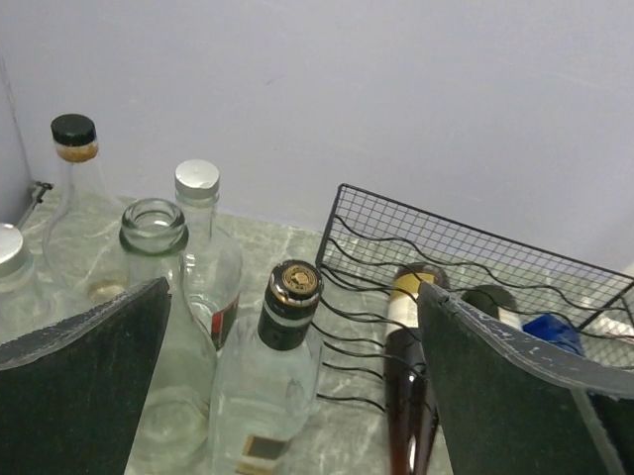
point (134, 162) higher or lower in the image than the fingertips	higher
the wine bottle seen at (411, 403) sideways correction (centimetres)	right by 10.7
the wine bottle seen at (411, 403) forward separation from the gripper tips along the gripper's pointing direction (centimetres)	6.3
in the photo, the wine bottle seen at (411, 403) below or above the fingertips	below
